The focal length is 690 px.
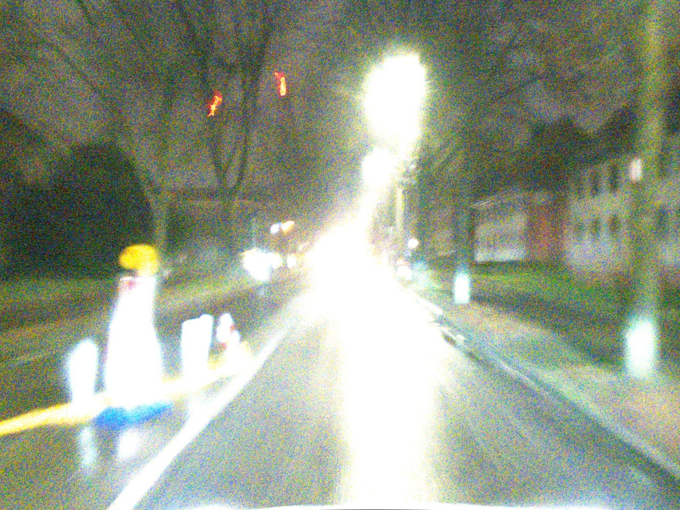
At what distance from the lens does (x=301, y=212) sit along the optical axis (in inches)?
2757

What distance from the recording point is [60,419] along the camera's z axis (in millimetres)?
6145

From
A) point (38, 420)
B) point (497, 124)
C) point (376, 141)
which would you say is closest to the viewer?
point (38, 420)

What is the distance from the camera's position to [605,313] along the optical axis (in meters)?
14.8

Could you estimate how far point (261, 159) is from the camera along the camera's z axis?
32.3m

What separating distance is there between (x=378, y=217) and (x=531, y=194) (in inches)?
573

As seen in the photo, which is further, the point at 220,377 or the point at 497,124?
the point at 497,124

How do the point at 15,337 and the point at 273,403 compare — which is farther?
the point at 15,337

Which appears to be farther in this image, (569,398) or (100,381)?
(569,398)

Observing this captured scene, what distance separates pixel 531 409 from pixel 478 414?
58 cm

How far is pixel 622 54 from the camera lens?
741cm

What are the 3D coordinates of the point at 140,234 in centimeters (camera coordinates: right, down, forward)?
(-976, -93, 3404)

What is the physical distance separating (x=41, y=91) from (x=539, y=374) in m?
29.4

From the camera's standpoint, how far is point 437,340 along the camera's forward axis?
1176 centimetres

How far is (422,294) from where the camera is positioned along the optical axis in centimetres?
2252

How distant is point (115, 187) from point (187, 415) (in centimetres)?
3056

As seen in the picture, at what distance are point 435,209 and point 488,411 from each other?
22158 mm

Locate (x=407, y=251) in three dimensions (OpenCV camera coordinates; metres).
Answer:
(3.41, -0.15, 34.37)

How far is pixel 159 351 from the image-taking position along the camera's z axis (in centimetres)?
659

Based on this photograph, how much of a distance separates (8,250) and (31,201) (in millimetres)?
2662

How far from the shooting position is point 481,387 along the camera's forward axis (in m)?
7.67

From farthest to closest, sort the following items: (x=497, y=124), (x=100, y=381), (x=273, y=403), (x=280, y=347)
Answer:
(x=497, y=124)
(x=280, y=347)
(x=273, y=403)
(x=100, y=381)

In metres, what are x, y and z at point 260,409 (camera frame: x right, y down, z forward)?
(-0.78, 1.45, 6.78)
